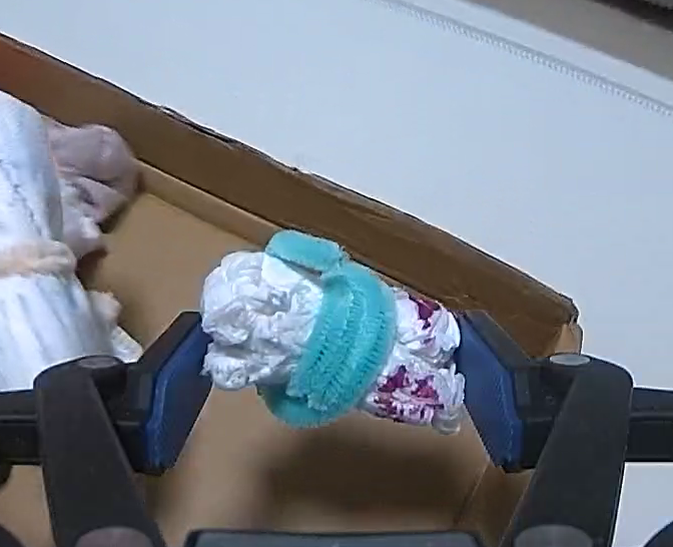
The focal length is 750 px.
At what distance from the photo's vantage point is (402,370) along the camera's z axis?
0.125 meters

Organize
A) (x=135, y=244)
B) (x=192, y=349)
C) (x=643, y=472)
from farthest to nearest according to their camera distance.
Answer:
1. (x=135, y=244)
2. (x=643, y=472)
3. (x=192, y=349)

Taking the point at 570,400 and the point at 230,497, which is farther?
the point at 230,497

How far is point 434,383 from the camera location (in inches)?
4.97

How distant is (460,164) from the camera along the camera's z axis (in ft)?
0.923

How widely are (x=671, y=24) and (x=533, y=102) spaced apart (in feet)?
2.522

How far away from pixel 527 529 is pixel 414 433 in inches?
6.63

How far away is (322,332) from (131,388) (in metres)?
0.034

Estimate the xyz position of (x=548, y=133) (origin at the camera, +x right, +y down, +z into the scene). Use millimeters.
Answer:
(86, -55, 288)

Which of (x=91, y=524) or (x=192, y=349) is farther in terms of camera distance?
(x=192, y=349)

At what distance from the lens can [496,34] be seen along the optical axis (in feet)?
1.033

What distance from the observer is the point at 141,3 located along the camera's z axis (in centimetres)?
33.2

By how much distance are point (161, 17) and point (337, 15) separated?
0.272 ft

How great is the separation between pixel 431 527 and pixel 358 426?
4.0 cm

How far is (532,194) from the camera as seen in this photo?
0.274 metres

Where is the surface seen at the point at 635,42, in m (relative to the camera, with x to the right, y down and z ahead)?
(0.400, -0.297, 0.896)

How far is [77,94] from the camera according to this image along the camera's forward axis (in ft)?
0.851

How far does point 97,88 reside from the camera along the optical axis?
25.2cm

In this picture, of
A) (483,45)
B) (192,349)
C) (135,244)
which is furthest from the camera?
(483,45)

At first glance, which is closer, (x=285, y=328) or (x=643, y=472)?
(x=285, y=328)

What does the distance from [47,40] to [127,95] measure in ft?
0.364

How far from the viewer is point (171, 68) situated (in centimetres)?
31.0

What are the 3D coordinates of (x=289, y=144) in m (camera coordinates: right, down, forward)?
(-0.018, -0.050, 0.288)
